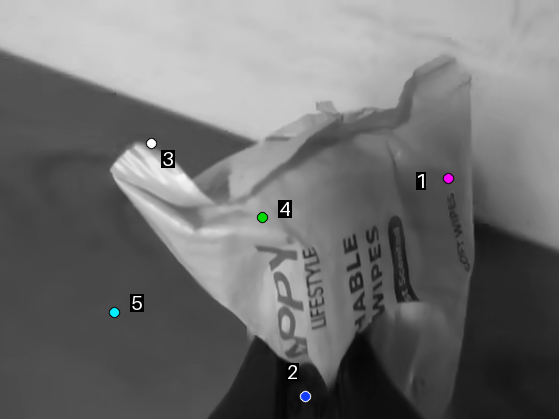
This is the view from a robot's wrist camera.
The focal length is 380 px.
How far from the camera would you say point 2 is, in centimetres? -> The depth is 7.2 centimetres.
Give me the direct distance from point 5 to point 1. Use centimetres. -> Somewhere around 25.5 centimetres.
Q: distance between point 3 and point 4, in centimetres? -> Approximately 30.9 centimetres.
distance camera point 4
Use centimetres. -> It's about 6.6 centimetres away.
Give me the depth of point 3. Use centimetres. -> It's 34.7 centimetres away.
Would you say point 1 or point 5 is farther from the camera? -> Point 5.
